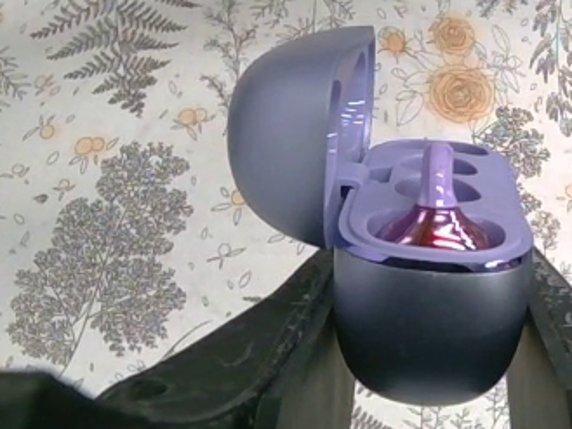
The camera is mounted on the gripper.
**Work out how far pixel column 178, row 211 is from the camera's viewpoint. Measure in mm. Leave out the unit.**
445

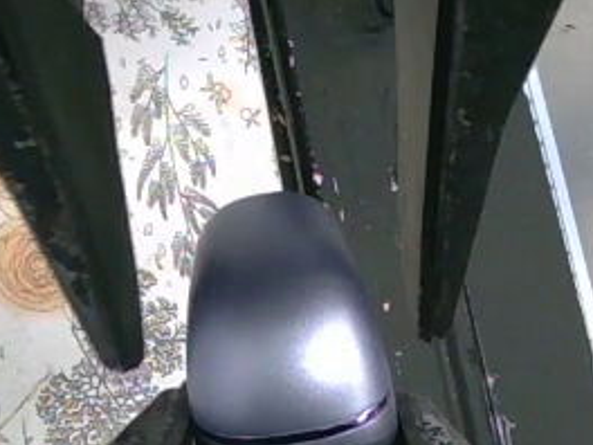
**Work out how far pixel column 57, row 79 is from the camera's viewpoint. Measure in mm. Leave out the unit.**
121

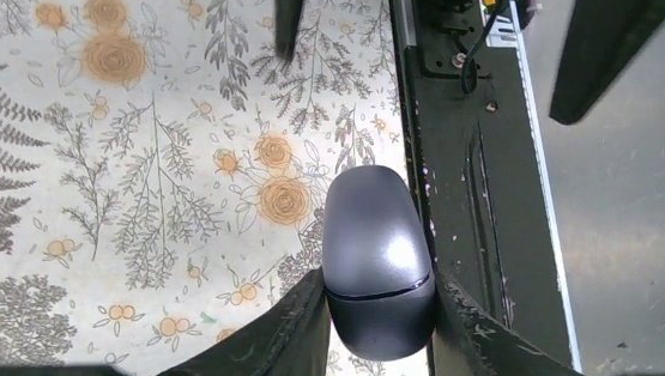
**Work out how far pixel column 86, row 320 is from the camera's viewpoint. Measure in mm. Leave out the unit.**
369

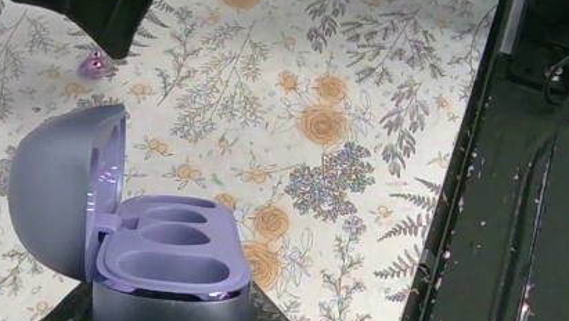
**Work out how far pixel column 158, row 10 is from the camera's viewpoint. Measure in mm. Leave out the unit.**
578

